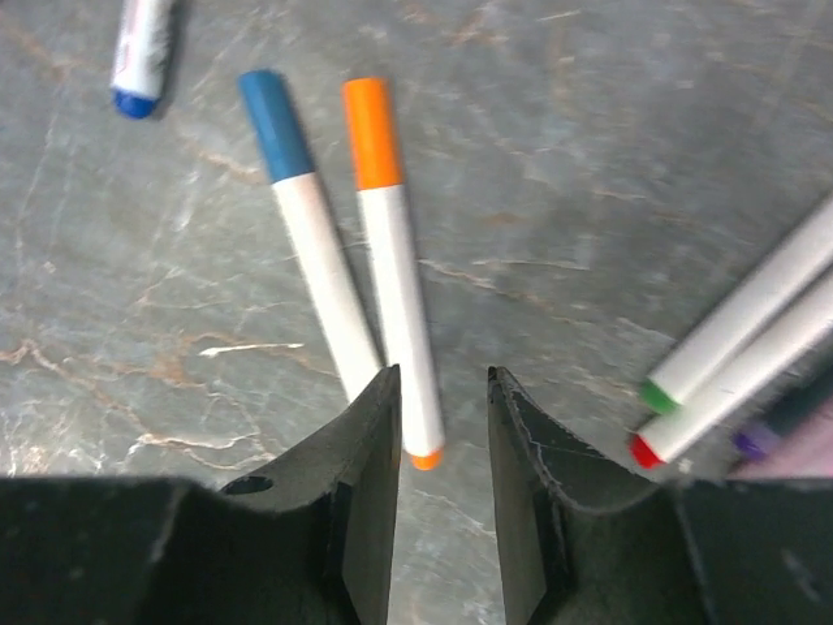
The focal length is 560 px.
[request] After going 1.9 inches forward, am I still short of the blue cap at (264, 91)? (yes/no)
[reply] Yes
[request] In order to align with the purple pen at (759, 439), should the arm translate left or right? Reply in plain English.
[reply] To line up with the purple pen at (759, 439), the gripper must shift right.
[request] Looking down the gripper's axis, how far ahead of the tips is the orange cap at (367, 103)? Reply in plain English.
[reply] Ignoring sideways offset, the orange cap at (367, 103) is ahead of the fingertips along the tool axis by 2.5 inches.
[request] So if I just push forward from here, do I pass within 0.87 inches of the orange cap at (367, 103)? (yes/no)
[reply] No
[request] Could you tell me how far to the left or right the blue cap at (264, 91) is from the fingers? Reply in plain English.
[reply] The arm's lateral step to align the jaws with the blue cap at (264, 91) is 2.0 inches to the left.
